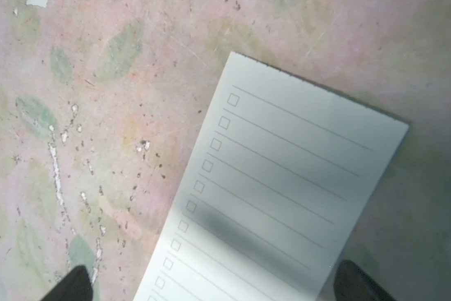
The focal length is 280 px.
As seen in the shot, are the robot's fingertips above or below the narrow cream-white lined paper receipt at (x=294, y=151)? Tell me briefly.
In the shot, the robot's fingertips are below the narrow cream-white lined paper receipt at (x=294, y=151).

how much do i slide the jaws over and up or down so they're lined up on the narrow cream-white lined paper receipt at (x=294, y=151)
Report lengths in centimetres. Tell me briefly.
Go 3.4cm right and 2.7cm up.

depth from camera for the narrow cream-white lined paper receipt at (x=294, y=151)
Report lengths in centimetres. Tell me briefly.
Approximately 11.1cm.

